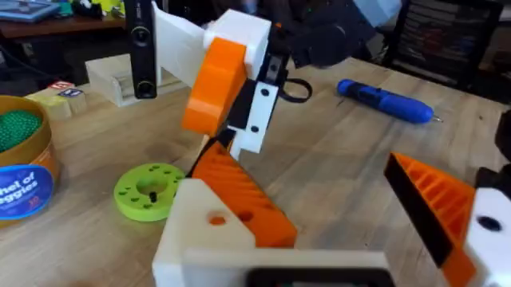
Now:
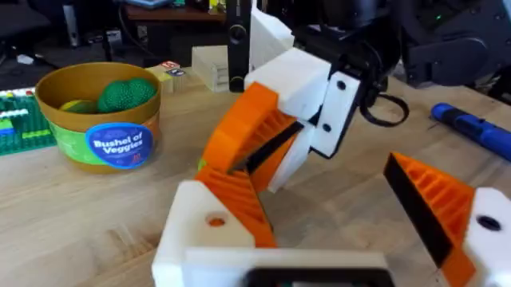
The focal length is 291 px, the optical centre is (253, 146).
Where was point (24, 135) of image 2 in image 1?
out of view
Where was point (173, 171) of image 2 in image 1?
[86, 205]
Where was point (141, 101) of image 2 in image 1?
[24, 137]
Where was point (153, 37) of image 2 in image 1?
[42, 55]
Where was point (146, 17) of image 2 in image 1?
[27, 32]
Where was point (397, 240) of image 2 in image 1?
[327, 217]
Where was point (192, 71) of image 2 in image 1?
[91, 88]
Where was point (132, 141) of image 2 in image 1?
[23, 185]
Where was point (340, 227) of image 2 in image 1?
hidden
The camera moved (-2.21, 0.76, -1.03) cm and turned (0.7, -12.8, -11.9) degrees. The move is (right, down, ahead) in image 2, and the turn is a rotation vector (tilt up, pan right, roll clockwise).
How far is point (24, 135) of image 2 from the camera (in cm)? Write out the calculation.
Match in image 1: out of view, so can't triangulate
Depth ≈ 41.4 cm
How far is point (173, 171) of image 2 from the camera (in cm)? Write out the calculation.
Match in image 1: (86, 205)
Lens distortion: small
Corrected for the turn = (86, 205) rotated by (-0.7, 12.8, 11.9) degrees = (155, 177)
Parallax in x = 155 − 173 = -18 px
Pixels from centre = 155 − 253 = -98 px
Depth = (focal length × move right − pixels from centre × move ahead) ÷ parallax = (291 × (-2.21) − (-98) × (-1.03)) ÷ (-18) = (-643.11 − 100.94) ÷ (-18) = -744.05 ÷ (-18) = 41.3 cm
